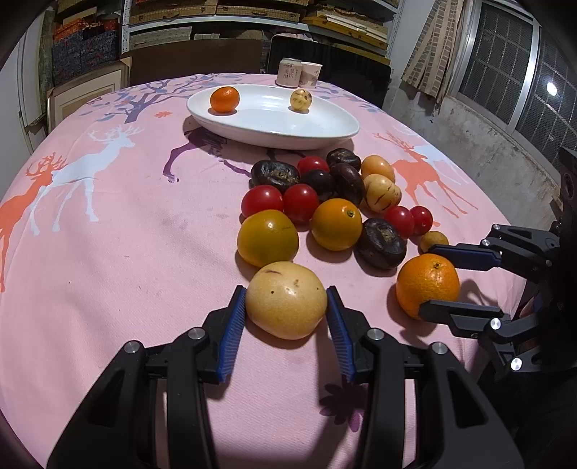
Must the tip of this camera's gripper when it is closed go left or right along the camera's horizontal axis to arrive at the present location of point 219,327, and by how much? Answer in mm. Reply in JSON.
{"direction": "left", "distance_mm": 27}

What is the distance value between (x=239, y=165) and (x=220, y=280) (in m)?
0.135

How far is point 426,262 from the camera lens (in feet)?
0.401

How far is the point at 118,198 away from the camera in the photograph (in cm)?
15.7

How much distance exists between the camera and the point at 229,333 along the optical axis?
83mm

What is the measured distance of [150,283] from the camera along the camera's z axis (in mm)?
117

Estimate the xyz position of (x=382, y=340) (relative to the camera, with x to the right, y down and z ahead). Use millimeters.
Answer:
(36, 39, 71)

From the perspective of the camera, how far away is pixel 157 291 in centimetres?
11.5

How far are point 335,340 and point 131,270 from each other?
12.9 cm

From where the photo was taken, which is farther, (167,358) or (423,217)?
(423,217)

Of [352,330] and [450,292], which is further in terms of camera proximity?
[450,292]

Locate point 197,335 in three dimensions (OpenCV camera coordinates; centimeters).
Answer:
(-3.4, 3.8, 7.6)

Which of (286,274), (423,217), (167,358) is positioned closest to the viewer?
(167,358)

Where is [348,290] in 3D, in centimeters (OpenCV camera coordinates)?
(4.3, 3.6, 14.4)

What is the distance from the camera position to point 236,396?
8.6cm

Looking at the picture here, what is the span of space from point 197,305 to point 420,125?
1.843 metres

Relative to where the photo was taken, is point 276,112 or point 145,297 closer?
point 145,297

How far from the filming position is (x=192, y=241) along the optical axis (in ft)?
0.481

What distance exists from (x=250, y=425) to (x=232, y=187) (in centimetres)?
18.2

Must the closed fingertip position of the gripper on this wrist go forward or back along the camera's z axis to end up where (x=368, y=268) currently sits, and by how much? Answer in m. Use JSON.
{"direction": "forward", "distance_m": 0.029}

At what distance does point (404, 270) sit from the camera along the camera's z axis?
0.428ft

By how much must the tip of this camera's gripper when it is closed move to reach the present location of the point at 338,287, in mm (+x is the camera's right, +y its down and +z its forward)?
(36, -1, 14)

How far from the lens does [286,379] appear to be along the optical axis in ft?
0.315

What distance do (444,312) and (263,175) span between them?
16.7cm

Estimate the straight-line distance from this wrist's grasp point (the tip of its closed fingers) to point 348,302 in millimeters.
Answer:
43

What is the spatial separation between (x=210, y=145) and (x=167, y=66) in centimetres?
127.7

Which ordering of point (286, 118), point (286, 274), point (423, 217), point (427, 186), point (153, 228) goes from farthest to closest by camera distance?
point (286, 118) → point (427, 186) → point (423, 217) → point (153, 228) → point (286, 274)
